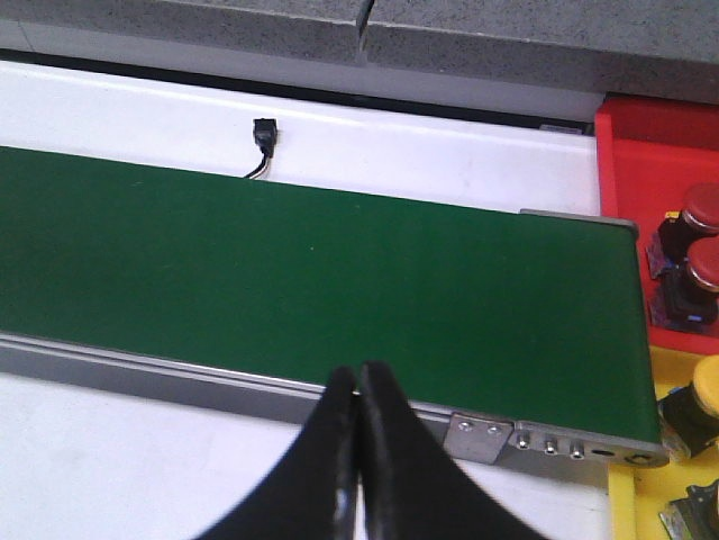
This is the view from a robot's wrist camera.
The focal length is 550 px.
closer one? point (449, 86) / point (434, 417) point (434, 417)
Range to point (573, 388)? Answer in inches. 12.2 inches
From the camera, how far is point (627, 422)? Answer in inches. 11.8 inches
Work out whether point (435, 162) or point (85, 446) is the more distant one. point (435, 162)
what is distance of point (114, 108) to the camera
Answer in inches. 22.0 inches
